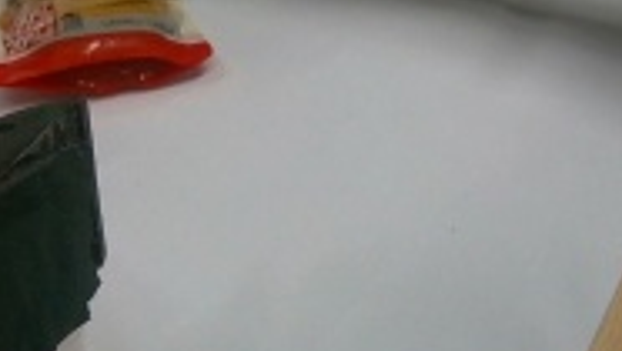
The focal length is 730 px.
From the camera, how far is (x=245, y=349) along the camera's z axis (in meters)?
0.21

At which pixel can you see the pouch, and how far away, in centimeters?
(75,8), 32.5 centimeters

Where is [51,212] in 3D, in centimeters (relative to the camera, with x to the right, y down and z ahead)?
(-2.9, 0.4, 8.4)

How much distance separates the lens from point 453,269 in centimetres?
23.4

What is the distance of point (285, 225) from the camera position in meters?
0.25

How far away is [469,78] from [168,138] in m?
0.13

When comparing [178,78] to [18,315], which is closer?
[18,315]

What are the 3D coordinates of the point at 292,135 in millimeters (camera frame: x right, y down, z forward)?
(-6, -16, 285)

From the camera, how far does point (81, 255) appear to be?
92 mm

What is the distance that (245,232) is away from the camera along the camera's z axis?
9.73 inches

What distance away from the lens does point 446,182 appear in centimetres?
26.5

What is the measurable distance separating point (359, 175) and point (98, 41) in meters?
0.12

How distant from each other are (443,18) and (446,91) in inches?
2.57

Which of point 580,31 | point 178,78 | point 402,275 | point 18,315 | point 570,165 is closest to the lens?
point 18,315

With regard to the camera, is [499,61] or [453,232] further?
[499,61]

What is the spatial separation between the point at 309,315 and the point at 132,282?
56 millimetres

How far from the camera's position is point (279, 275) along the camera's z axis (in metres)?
0.23

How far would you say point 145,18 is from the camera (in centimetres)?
32.1
